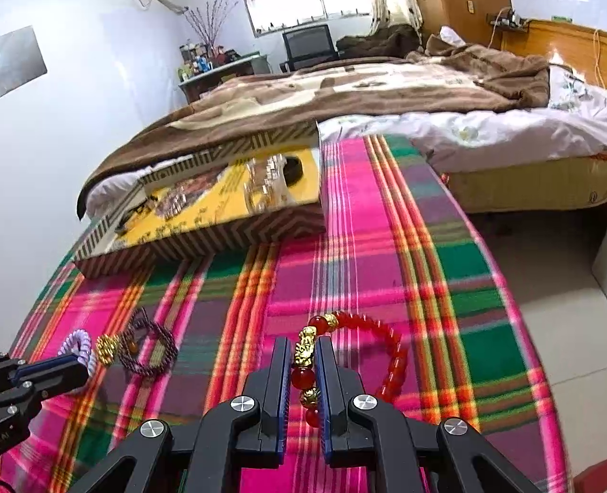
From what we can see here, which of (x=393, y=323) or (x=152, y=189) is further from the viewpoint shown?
(x=152, y=189)

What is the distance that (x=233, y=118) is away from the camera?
93.3 centimetres

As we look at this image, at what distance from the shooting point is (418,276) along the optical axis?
7.75 inches

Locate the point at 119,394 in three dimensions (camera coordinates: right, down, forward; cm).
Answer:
(-14.2, 11.0, 17.2)

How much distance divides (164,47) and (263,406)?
2954 mm

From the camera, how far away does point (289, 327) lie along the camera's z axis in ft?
0.63

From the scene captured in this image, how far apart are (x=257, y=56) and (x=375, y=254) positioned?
262.2cm

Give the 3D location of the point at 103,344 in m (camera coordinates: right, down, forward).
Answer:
(-0.184, 0.086, 0.213)

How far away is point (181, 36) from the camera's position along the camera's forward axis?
7.281 feet

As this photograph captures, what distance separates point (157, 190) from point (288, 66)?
8.036 feet

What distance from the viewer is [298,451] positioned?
4.89 inches

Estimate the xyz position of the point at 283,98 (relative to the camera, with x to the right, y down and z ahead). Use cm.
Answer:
(-7.3, -56.2, 101.3)

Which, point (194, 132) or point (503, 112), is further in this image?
point (194, 132)

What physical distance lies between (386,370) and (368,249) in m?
0.10

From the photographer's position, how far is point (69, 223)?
3.983ft

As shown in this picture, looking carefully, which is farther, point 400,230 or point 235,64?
point 235,64

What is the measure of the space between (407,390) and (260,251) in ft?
0.57

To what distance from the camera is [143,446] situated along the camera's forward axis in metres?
0.05

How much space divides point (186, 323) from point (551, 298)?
0.93 m

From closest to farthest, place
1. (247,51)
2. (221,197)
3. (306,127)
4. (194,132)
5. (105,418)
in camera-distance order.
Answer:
(105,418) < (221,197) < (306,127) < (194,132) < (247,51)

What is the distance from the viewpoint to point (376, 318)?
180 mm

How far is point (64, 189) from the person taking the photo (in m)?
1.18

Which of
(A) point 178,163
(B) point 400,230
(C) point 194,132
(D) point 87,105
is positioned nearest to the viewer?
(B) point 400,230
